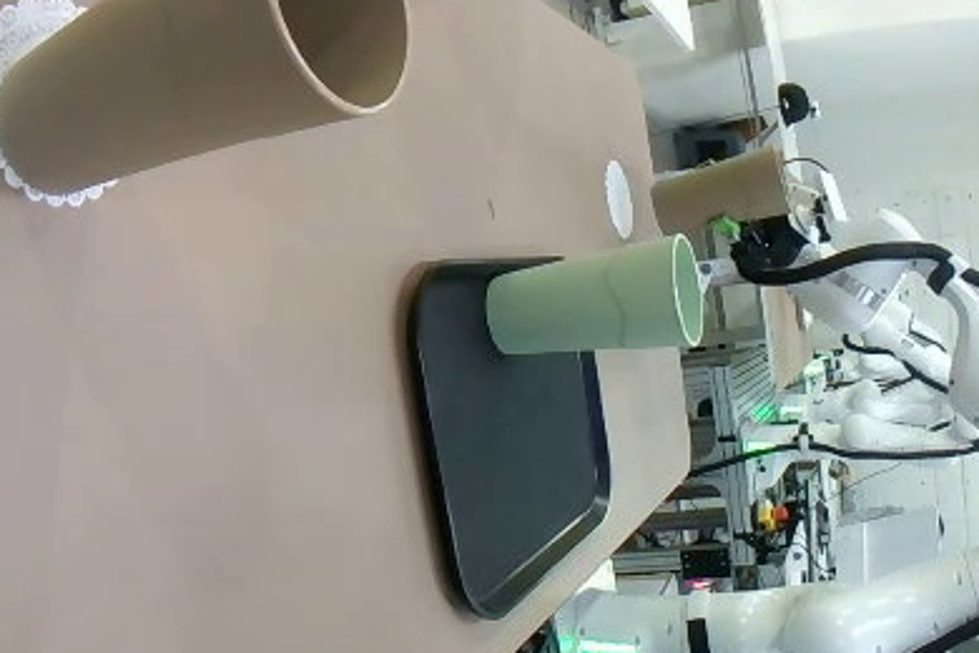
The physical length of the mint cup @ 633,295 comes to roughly 0.170 metres.
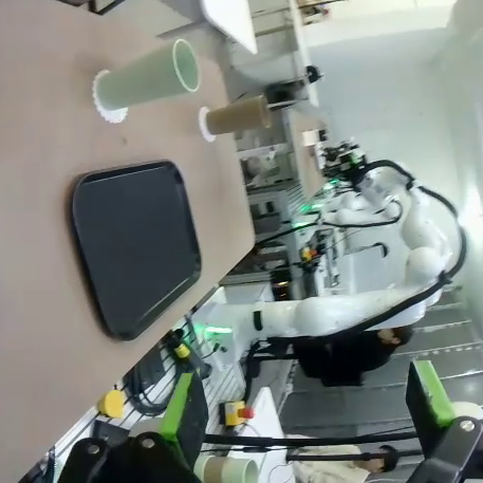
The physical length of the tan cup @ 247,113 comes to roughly 0.160 metres.
